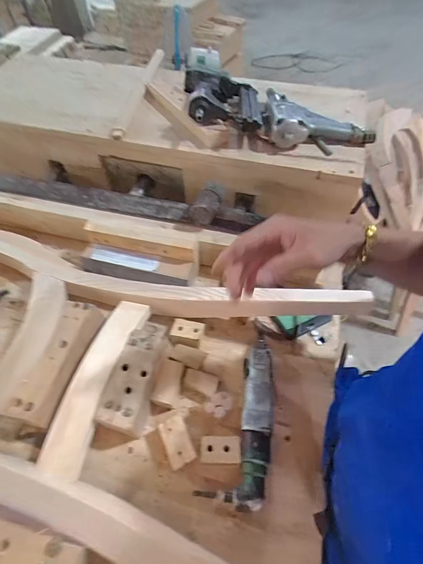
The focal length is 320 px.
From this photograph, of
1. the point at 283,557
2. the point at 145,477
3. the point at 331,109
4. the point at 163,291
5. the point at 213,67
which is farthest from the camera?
the point at 213,67

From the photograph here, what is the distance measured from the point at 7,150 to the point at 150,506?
0.876m

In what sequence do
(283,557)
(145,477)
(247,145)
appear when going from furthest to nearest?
(247,145)
(145,477)
(283,557)

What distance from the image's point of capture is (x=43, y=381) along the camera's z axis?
0.494 meters

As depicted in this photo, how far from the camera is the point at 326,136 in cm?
64.6

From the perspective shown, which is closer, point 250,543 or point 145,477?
point 250,543

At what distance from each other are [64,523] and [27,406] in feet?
0.541

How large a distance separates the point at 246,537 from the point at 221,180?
2.031ft

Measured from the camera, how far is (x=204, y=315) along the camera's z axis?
0.570 metres

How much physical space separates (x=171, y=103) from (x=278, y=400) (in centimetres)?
67.2

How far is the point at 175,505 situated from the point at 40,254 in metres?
0.526

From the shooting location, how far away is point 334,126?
0.650 m

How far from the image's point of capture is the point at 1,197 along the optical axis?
702 millimetres

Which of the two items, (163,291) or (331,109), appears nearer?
(163,291)

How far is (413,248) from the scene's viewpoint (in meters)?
0.342

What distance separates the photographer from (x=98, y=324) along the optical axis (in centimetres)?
56.3

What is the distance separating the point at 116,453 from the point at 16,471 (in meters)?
0.130

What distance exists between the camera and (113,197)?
67.7 cm

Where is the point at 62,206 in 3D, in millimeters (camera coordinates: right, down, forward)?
(-318, -162, 684)

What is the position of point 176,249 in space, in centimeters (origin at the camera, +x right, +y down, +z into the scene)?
(-6.5, -6.0, 60.1)

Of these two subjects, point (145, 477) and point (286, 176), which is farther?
point (286, 176)

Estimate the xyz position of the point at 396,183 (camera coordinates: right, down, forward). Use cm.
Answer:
(71.2, -37.9, 123.0)

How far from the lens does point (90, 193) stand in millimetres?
686
